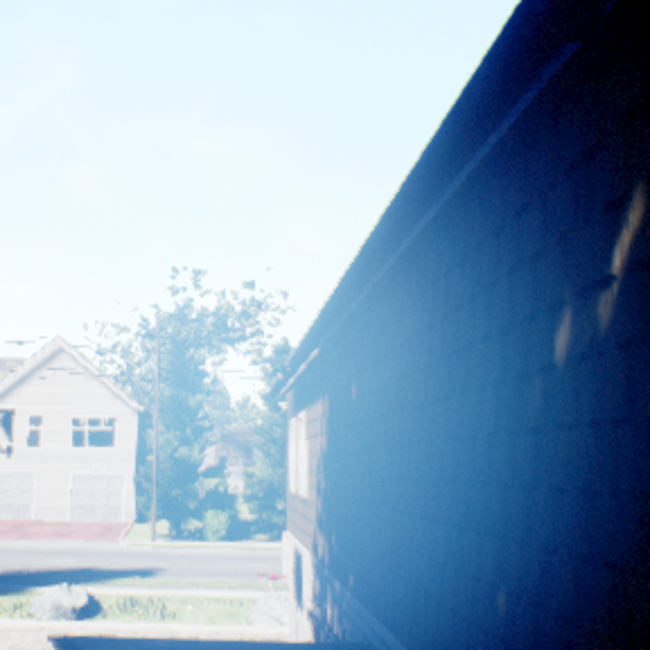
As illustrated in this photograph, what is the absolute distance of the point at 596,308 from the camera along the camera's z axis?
134 inches

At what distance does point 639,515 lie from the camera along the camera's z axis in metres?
3.08

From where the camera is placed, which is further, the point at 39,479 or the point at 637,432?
the point at 39,479

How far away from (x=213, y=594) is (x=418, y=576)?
17.6m

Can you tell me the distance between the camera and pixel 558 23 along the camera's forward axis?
300 cm

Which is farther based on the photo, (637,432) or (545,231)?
(545,231)

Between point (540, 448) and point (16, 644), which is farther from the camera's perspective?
point (16, 644)

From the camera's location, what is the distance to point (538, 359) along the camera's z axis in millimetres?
3966

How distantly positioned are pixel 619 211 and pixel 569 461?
1172mm

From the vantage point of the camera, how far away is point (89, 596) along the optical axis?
1881cm

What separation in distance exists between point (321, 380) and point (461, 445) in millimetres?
6799

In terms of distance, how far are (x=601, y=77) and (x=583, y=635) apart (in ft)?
8.00

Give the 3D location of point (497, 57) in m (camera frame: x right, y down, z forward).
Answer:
(0.72, -1.16, 3.31)

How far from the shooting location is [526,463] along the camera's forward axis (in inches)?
161

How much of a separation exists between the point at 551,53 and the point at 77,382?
4356 centimetres

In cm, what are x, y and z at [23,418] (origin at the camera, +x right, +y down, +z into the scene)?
(-1872, 584, 4238)

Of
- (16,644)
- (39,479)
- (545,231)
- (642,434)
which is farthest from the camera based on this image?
(39,479)

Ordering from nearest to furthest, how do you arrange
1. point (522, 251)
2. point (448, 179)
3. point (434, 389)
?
point (522, 251)
point (448, 179)
point (434, 389)

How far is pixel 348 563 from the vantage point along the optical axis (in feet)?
30.7

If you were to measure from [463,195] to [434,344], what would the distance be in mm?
1336

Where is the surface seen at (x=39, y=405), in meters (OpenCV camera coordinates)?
(-17.79, 5.00, 42.65)

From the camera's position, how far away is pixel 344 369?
9740 millimetres

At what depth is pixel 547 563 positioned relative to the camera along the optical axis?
12.7 ft
